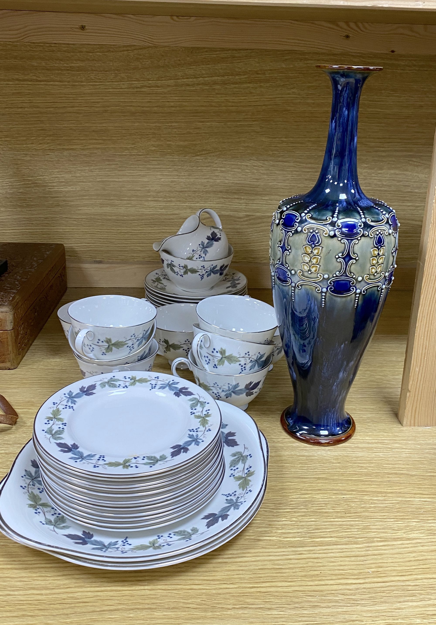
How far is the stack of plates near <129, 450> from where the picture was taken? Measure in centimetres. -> around 82.2 cm
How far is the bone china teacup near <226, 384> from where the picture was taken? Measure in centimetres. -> around 97.6 cm
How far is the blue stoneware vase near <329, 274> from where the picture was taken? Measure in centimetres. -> around 86.8 cm
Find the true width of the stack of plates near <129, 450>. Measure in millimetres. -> around 174 mm
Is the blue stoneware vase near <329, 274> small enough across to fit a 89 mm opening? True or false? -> false
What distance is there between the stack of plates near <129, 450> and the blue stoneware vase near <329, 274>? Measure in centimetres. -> around 26.1 cm
